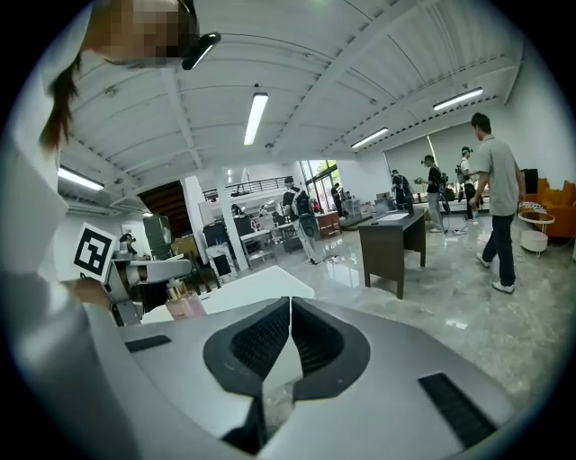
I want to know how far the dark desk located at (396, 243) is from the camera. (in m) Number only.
1.01
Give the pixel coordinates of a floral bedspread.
Not visible.
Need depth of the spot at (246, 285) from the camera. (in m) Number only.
1.10
